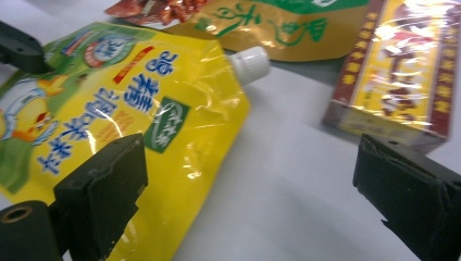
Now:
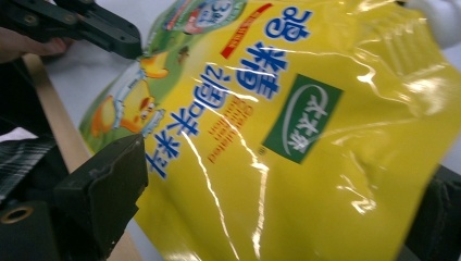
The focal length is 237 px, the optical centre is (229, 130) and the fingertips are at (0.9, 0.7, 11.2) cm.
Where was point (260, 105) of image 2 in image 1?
[139, 116]
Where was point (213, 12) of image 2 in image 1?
[109, 46]
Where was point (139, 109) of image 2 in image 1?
[35, 122]
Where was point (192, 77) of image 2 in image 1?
[87, 96]
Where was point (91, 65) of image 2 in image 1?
out of view
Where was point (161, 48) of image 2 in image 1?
[60, 70]
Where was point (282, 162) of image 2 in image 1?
[150, 151]
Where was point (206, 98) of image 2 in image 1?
[96, 111]
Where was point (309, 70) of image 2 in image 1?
[172, 93]
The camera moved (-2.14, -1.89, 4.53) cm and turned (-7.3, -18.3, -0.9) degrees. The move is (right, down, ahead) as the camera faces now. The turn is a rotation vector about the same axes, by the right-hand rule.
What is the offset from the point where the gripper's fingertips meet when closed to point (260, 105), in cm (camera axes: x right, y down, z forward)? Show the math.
In image 1: (139, 116)
Lens distortion: small
Corrected for the turn = (139, 116) rotated by (7.3, 18.3, 0.9) degrees = (218, 86)
Disparity in x = 218 − 260 = -42 px
Pixels from centre = 218 − 229 = -11 px
Depth = (focal length × move right − pixels from centre × move ahead) ÷ disparity = (237 × (-2.14) − (-11) × 4.53) ÷ (-42) = (-507.18 − (-49.83)) ÷ (-42) = -457.35 ÷ (-42) = 10.9 cm
Right of the camera = (x − centre x) × depth ÷ focal length = (260 − 229) × 10.9 ÷ 237 = 1.4 cm
Down from the camera = (y − centre y) × depth ÷ focal length = (105 − 130) × 10.9 ÷ 237 = -1.1 cm
From the fingertips = (right, down, depth) − fingertips = (1.4, -1.1, 10.9) − (0.9, 0.7, 11.2) = (0.5, -1.8, -0.3) cm
Is that point where the fingertips would close? no
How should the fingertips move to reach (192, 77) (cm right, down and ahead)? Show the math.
In image 1: (87, 96)
Lens distortion: small, but the shift is too small to rely on once the turn is undone
Depth ≈ 12.1 cm
Right of the camera = (x − centre x) × depth ÷ focal length = (192 − 229) × 12.1 ÷ 237 = -1.9 cm
Down from the camera = (y − centre y) × depth ÷ focal length = (77 − 130) × 12.1 ÷ 237 = -2.7 cm
From the fingertips = (right, down, depth) − fingertips = (-1.9, -2.7, 12.1) − (0.9, 0.7, 11.2) = (-2.8, -3.4, 0.9) cm
Is that point where the fingertips would close? no
